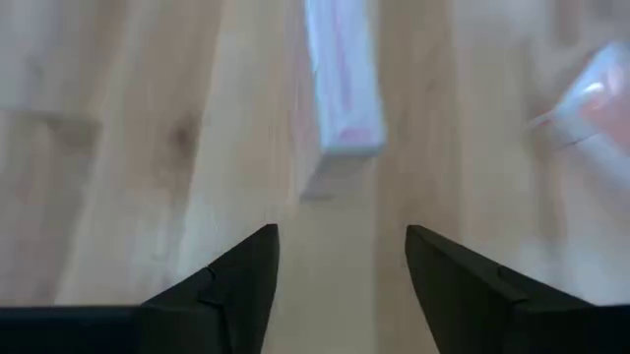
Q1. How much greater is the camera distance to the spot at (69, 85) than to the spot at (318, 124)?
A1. 5.2 centimetres

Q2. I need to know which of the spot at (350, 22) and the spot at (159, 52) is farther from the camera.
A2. the spot at (159, 52)

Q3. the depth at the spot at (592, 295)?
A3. 16.2 centimetres

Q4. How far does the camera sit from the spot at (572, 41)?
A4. 20.4 centimetres

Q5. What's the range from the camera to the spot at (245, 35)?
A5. 16.7 centimetres

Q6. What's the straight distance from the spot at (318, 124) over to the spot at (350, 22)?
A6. 3.4 centimetres

